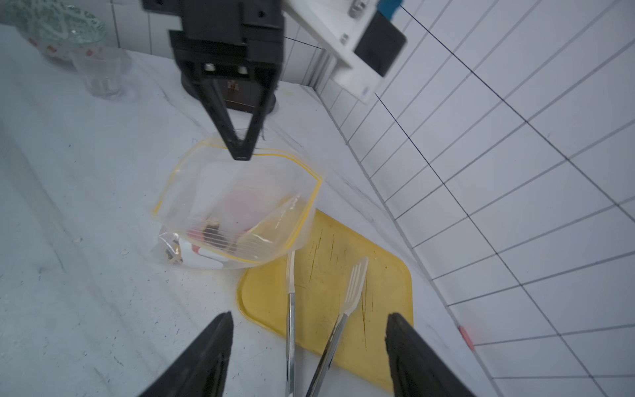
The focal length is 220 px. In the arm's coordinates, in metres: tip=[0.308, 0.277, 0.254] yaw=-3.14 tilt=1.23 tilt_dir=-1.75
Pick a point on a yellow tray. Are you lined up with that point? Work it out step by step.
Yellow tray: at (336, 247)
Spot straight below the gripper: (216, 375)
Gap right in the image ≈ 0.168 m
Gap up in the image ≈ 0.194 m
Image right, in the arm's axes = (cos(yaw), sin(yaw)) = (cos(-3.14), sin(-3.14)) = (-1.000, -0.002)
Image up, in the arm's axes = (-sin(yaw), cos(yaw)) = (0.002, -1.000)
Move = gap right × image right + gap up × image up = 0.168 × (-1.000, -0.002) + 0.194 × (0.002, -1.000) = (-0.168, -0.194) m
Goal = tip + move = (0.308, 0.277) + (-0.168, -0.194) = (0.140, 0.083) m
Distance to move = √((-0.168)² + (-0.194)²) = 0.257 m
Lined up (within 0.02 m)? 0.257 ≥ 0.02, so no
